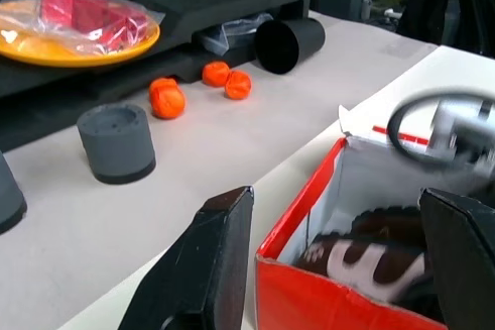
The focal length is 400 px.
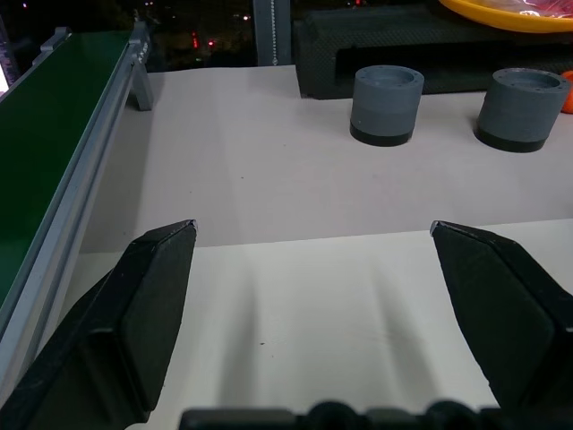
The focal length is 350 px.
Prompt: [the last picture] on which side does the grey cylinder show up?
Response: Right.

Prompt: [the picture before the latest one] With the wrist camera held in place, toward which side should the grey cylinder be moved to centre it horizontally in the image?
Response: Right.

